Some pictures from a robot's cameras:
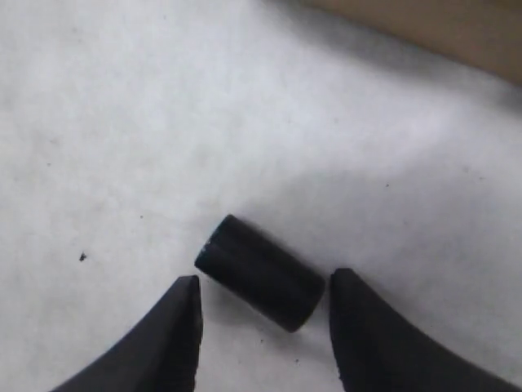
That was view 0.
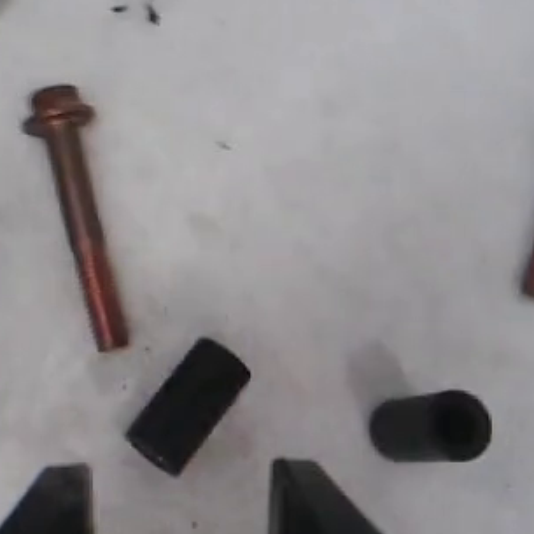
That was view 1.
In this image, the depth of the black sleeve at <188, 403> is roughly 0.191 m.
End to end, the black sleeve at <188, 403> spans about 0.031 m.
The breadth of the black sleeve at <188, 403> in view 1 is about 0.015 m.
